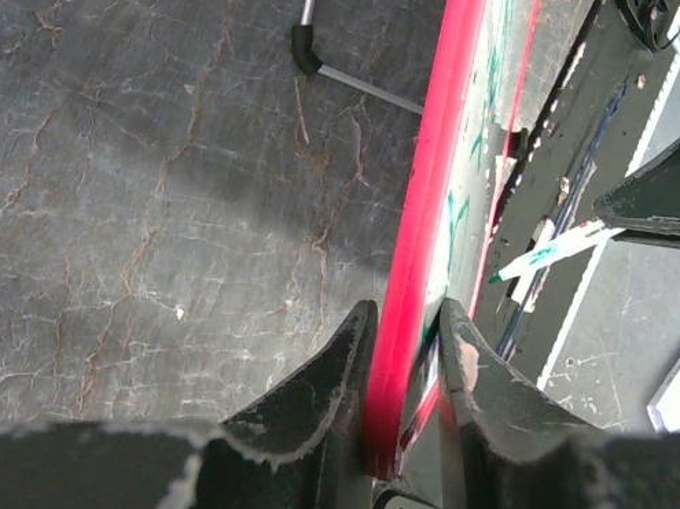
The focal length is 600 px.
| excess range of the point at (x=570, y=386) relative to the point at (x=448, y=151) (centimetres) | 39.0 |
| the point at (x=603, y=205) distance from lens (centimetres) | 23.0 |
| the point at (x=73, y=264) depth (centimetres) | 27.0 |
| direct distance the point at (x=289, y=214)–the point at (x=363, y=351) (centimetres) | 21.7 |
| the point at (x=357, y=258) to the point at (x=603, y=205) dist (centimetres) | 15.6 |
